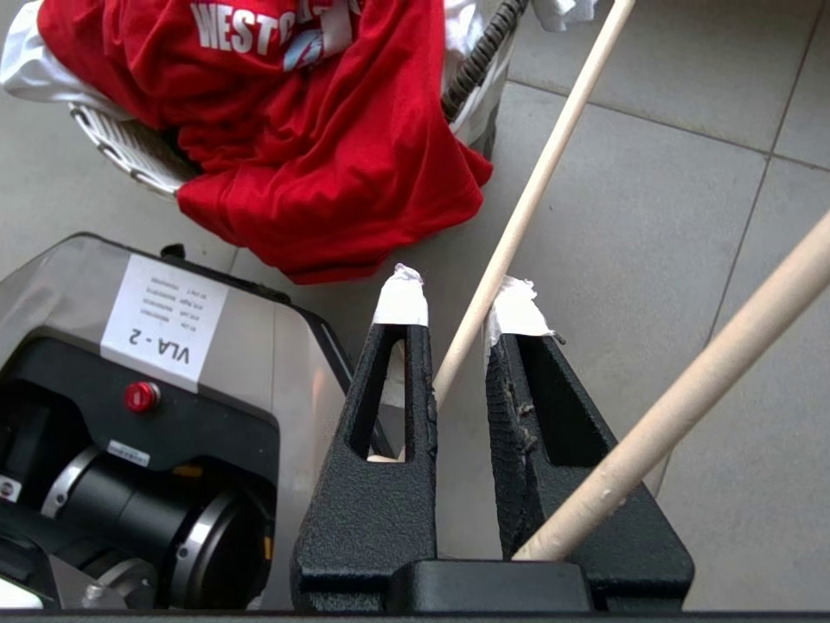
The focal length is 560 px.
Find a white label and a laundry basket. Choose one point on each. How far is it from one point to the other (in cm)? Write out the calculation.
White label: pixel (168, 305), depth ≈ 49.2 cm
Laundry basket: pixel (130, 144), depth ≈ 46.0 cm
Offset across the image ≈ 13.4 cm
Depth offset = 49.2 - 46.0 = 3.2 cm
Total distance = sqrt(offset across the image^2 + depth offset^2) = sqrt(13.4^2 + 3.2^2) = 13.8 cm
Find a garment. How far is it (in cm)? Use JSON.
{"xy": [341, 176], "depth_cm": 37.3}
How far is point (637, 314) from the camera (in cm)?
67.3
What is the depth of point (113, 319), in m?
0.500
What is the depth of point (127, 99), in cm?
41.6
